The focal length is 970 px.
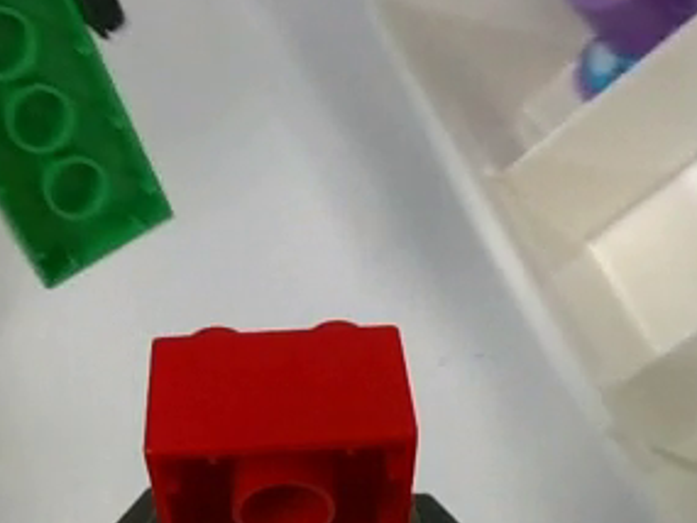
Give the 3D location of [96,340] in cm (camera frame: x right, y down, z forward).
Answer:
(-14.8, 4.7, 55.9)

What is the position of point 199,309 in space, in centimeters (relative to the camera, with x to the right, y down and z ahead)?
(-8.0, 2.6, 51.2)

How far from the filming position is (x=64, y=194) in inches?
7.30

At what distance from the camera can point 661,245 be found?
1.180 ft

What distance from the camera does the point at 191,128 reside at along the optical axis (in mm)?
574

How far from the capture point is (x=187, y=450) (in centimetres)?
10.7

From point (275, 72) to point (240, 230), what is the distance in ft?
0.309

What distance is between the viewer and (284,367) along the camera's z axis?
116mm

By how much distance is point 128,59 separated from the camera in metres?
0.647

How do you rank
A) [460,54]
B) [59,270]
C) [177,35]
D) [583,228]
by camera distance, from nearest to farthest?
[59,270] < [583,228] < [460,54] < [177,35]

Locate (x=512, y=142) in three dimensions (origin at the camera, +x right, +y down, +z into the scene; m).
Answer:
(0.067, -0.048, 0.410)

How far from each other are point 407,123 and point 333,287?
85 mm

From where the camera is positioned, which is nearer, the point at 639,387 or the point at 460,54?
the point at 639,387

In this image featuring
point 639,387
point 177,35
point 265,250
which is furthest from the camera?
point 177,35

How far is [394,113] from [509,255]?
20.1cm

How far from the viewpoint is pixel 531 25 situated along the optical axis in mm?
399

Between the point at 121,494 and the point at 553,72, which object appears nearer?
the point at 553,72

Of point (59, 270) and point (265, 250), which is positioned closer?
point (59, 270)

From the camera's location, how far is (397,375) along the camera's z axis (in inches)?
4.53

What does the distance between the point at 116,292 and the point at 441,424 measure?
0.249m

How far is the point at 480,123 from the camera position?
387 mm

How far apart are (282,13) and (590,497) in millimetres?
336

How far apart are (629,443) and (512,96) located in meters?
0.204
